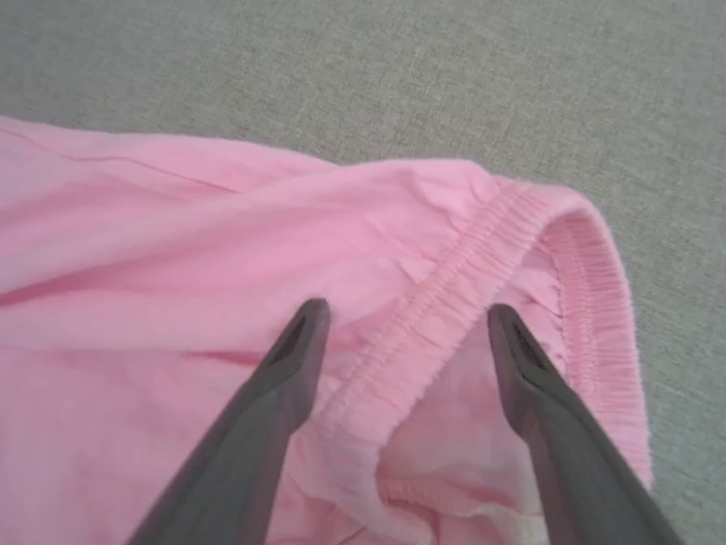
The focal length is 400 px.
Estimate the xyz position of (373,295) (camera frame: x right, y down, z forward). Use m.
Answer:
(0.004, 0.007, 0.117)

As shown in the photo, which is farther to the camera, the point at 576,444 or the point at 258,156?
the point at 258,156

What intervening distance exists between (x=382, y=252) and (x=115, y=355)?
0.086m

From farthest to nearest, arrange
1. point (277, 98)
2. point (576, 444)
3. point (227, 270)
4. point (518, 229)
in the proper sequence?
point (277, 98) → point (227, 270) → point (518, 229) → point (576, 444)

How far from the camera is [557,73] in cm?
14.2

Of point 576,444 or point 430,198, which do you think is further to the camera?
point 430,198

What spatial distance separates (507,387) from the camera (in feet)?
0.281

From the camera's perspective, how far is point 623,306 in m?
0.108

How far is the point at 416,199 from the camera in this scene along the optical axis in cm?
11.8

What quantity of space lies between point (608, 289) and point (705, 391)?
0.144 feet

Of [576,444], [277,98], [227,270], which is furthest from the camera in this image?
[277,98]

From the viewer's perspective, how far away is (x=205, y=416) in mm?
119

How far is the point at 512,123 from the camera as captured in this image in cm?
13.8

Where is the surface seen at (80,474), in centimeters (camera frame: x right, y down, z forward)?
(-8.1, 5.8, 11.9)

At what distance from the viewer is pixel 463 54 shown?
14.8 centimetres

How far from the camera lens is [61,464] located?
0.395 feet

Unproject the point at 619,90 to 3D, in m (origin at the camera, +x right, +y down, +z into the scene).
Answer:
(0.093, -0.066, 0.138)

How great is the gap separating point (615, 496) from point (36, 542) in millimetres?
151

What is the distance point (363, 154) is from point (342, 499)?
107 mm

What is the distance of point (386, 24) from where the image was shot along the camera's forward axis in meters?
0.155

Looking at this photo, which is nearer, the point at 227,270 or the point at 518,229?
the point at 518,229

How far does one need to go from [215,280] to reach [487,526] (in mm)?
104
